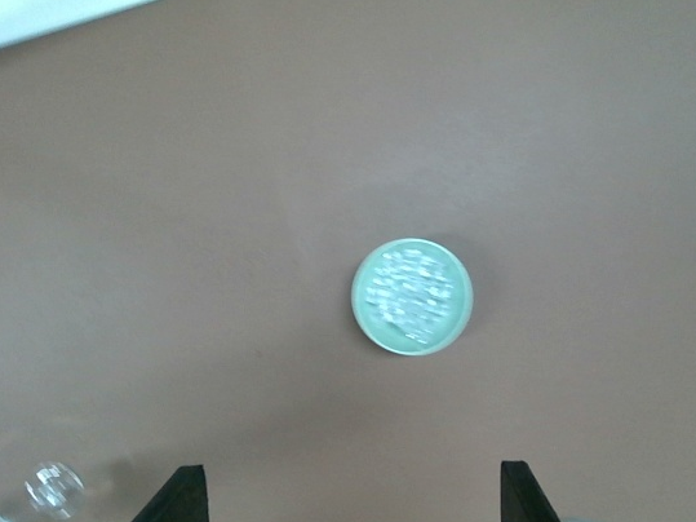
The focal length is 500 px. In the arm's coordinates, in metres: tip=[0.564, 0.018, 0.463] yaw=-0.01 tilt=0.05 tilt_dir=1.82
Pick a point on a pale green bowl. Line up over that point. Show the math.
Pale green bowl: pixel (386, 334)
Going straight down, the gripper lands at: (380, 314)
Offset right in the image ≈ 0.007 m
Offset up in the image ≈ -0.024 m
Image right, in the arm's axes = (cos(yaw), sin(yaw)) = (cos(-0.01), sin(-0.01)) = (1.000, -0.010)
Image up, in the arm's axes = (-sin(yaw), cos(yaw)) = (0.010, 1.000)
Move = offset right × image right + offset up × image up = 0.007 × (1.000, -0.010) + (-0.024) × (0.010, 1.000) = (0.007, -0.024) m
Target = tip + move = (0.564, 0.018) + (0.007, -0.024) = (0.571, -0.006) m
Distance to move = √(0.007² + (-0.024)²) = 0.025 m
Lined up before the move (within 0.02 m)? 0.025 ≥ 0.02, so no
